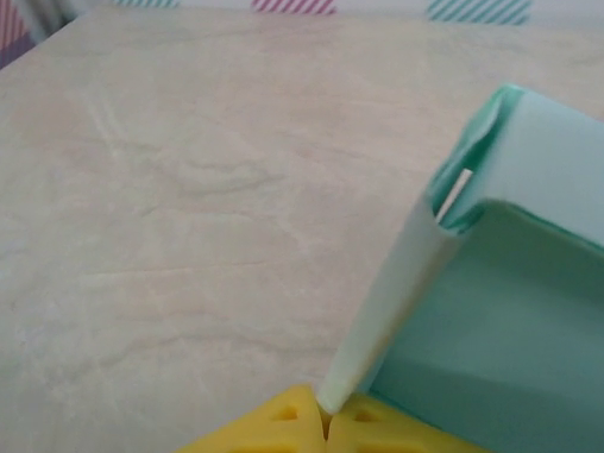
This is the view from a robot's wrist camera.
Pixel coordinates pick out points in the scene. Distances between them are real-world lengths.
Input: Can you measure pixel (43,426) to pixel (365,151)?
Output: About 232mm.
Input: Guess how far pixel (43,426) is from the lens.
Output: About 204mm.
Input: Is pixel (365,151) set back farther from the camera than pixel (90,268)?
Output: Yes.
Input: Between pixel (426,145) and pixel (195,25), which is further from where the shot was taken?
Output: Pixel (195,25).
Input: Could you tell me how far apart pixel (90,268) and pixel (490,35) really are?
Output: About 360mm.
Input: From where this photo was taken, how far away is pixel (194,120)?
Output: About 358mm.
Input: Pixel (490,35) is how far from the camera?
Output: About 395mm.
